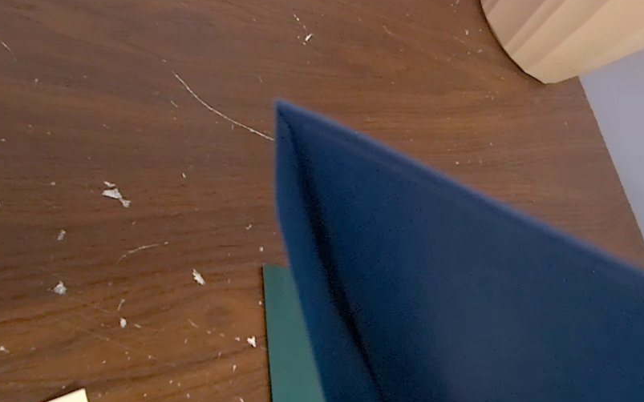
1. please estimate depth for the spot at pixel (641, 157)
662 millimetres
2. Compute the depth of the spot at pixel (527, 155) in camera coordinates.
544 millimetres
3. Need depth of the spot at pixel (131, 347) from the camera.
252 millimetres
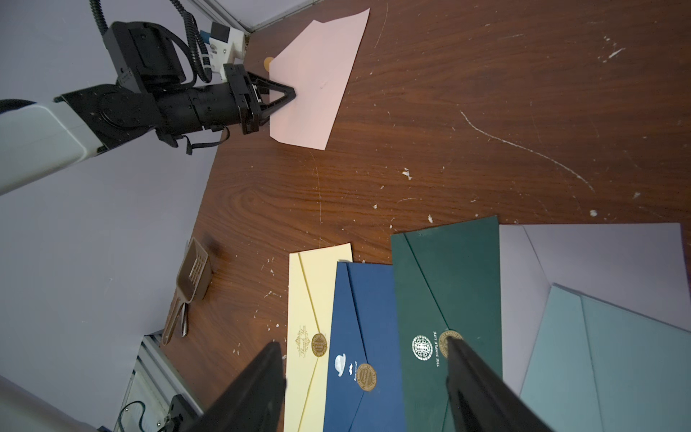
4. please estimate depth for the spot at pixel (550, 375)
190 millimetres
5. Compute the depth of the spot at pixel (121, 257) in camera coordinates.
510 millimetres
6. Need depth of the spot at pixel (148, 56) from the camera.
304 millimetres
